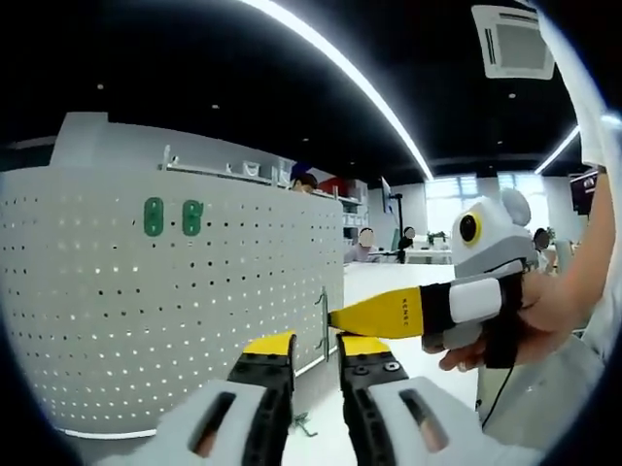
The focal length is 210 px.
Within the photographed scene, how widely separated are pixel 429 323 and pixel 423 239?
156.38 inches

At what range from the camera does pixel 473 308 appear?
0.08 m

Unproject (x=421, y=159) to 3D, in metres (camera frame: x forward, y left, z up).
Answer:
(3.632, -2.225, 1.603)

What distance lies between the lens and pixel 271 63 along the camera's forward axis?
1538mm

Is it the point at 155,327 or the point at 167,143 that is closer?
the point at 155,327

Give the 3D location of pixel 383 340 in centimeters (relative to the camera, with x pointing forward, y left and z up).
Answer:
(49.0, -19.0, -28.3)

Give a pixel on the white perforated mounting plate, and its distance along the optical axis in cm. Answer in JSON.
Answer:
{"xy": [146, 311], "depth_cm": 16.9}

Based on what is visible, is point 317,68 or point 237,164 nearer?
point 317,68

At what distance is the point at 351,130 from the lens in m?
3.01

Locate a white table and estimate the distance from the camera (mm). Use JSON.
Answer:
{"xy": [389, 282], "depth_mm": 1182}

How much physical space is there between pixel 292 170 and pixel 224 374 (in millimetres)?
3757

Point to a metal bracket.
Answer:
(326, 322)

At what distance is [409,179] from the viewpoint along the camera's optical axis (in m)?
5.11

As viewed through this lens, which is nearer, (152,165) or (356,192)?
(152,165)

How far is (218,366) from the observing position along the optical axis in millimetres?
233

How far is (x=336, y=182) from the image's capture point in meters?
4.78

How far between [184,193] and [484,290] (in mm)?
295

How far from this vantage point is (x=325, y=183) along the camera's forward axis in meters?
4.52

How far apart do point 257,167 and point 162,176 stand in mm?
2726

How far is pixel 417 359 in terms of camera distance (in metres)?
0.37
